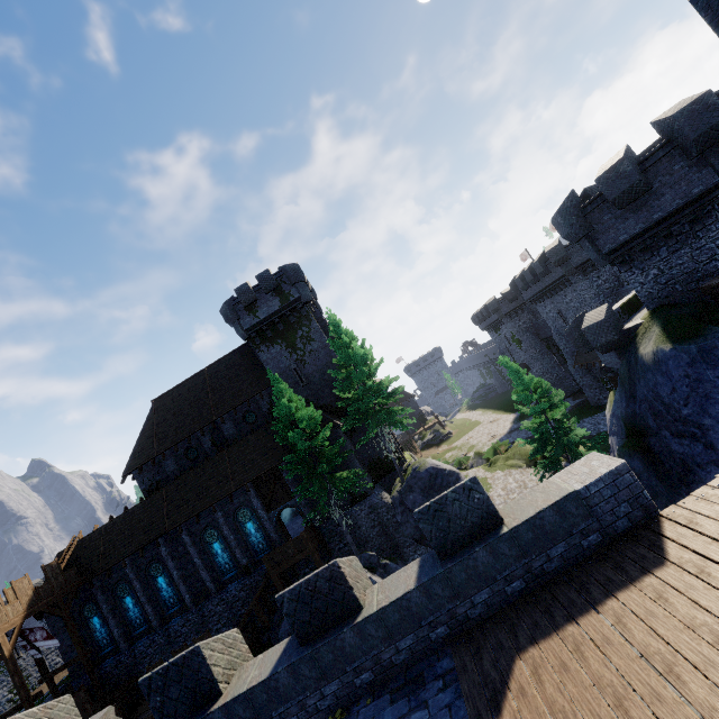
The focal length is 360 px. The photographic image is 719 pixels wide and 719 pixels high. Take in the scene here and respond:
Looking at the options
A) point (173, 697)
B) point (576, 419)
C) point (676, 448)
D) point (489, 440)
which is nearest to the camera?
point (173, 697)

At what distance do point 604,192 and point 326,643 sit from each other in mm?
19849

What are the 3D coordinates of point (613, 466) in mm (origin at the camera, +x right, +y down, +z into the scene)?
(4402, 1856, 6219)

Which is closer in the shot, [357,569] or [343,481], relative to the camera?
[357,569]

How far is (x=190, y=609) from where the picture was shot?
2677 cm

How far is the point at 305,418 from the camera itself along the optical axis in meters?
23.8

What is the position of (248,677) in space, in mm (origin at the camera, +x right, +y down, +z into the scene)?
(-2025, 5828, 6578)

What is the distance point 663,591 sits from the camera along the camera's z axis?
474 cm

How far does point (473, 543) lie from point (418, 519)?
1.05 metres

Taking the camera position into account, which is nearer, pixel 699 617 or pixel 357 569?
pixel 699 617

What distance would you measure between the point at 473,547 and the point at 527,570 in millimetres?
922

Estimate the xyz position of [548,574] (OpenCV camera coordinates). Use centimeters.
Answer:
(321, 365, 609)

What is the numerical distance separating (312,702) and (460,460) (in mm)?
37223

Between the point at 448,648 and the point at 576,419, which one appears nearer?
the point at 448,648

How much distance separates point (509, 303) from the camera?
53312 mm

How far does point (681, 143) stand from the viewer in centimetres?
1403

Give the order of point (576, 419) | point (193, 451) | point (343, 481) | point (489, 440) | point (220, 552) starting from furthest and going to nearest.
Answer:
point (489, 440)
point (193, 451)
point (220, 552)
point (576, 419)
point (343, 481)

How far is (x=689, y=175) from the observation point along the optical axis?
565 inches

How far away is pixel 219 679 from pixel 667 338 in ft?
63.1

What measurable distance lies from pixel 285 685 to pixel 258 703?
0.56 m

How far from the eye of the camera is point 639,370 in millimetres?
17078

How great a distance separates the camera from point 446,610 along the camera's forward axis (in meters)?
6.15

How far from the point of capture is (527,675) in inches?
186
